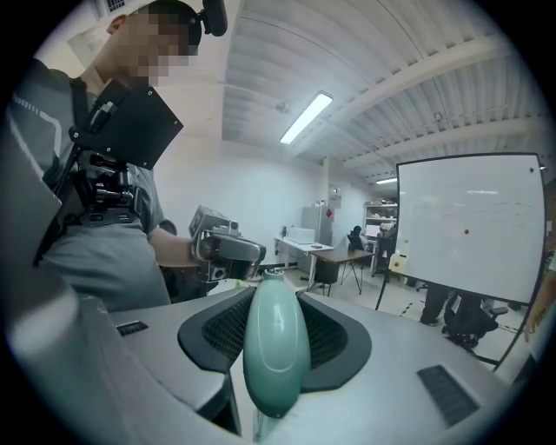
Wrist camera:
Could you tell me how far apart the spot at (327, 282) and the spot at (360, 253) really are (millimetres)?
Approximately 965 millimetres.
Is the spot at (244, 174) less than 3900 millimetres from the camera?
Yes.
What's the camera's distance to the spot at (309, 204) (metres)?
Approximately 3.736 metres.
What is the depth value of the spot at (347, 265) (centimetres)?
Approximately 383.1 centimetres.
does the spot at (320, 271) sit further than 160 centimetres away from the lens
Yes.
